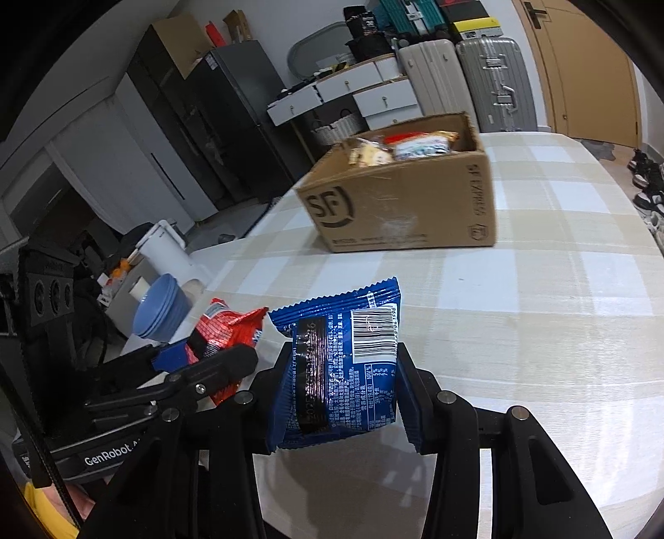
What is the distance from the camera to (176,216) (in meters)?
3.127

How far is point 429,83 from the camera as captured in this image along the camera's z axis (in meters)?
1.123

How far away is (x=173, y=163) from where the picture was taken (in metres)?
2.573

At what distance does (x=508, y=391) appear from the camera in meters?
0.148

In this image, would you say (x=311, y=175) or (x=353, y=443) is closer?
(x=353, y=443)

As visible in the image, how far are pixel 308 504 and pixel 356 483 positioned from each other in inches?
1.82

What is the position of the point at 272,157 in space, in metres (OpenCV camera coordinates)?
(-0.641, -1.166, 2.006)

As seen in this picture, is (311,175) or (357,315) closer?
(357,315)

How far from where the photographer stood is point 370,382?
0.105 m

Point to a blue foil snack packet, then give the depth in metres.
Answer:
[340, 369], 0.109 metres

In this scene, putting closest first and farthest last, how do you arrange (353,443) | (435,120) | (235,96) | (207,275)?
1. (353,443)
2. (435,120)
3. (207,275)
4. (235,96)

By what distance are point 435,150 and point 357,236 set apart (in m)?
0.141

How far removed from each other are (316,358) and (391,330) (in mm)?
36

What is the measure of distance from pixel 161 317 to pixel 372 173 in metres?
0.519

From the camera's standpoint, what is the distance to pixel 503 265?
0.729 ft

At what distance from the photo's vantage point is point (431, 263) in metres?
0.266

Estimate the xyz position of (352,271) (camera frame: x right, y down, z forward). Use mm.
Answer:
(11, -19, 312)

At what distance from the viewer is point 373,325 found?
11.5cm
